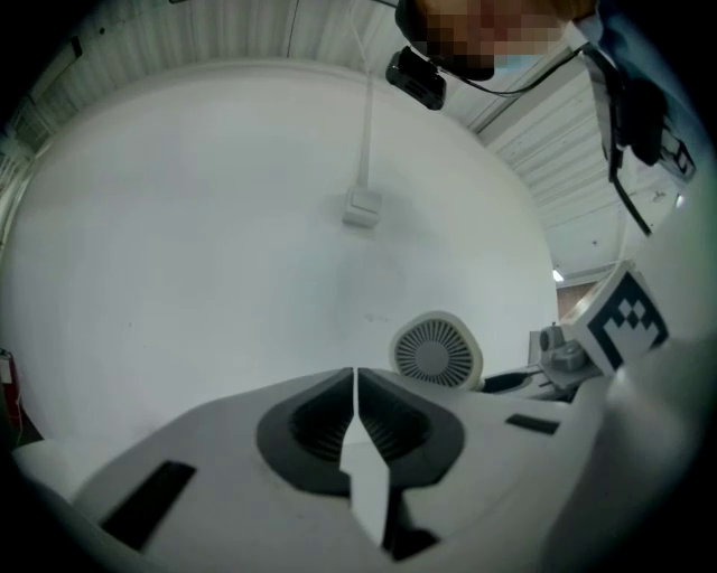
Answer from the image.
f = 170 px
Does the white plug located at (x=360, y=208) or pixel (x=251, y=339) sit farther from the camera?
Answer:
The white plug located at (x=360, y=208) is further.
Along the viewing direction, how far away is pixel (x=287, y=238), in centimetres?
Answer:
Pixel (x=287, y=238) sits about 33.9 centimetres away.
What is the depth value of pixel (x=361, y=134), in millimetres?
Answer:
It's 460 millimetres away.
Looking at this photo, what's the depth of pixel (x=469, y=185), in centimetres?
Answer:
Its depth is about 61.9 centimetres.
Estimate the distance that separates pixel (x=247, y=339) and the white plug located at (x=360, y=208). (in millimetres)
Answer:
Around 359 millimetres.
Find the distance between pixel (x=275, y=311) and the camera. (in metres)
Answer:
I'd say 0.309 metres.
